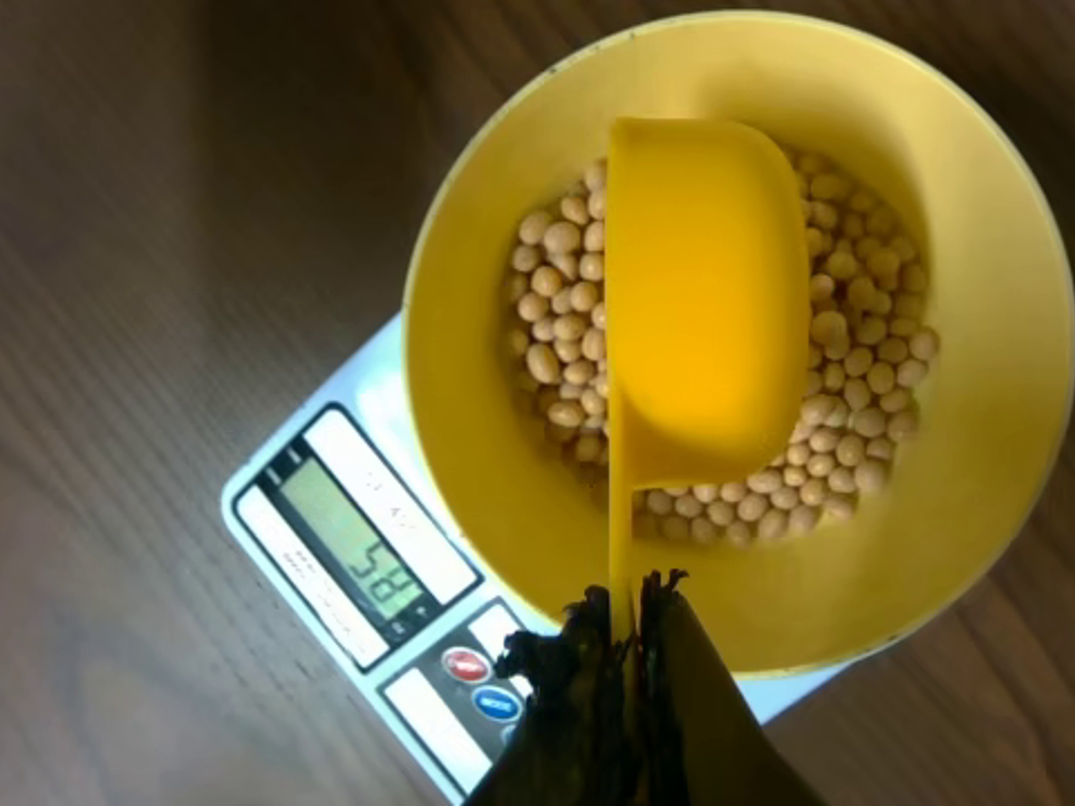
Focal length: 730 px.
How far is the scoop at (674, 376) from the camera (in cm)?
10.5
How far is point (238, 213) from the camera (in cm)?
22.7
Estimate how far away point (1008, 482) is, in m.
0.127
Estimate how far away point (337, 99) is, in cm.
21.9
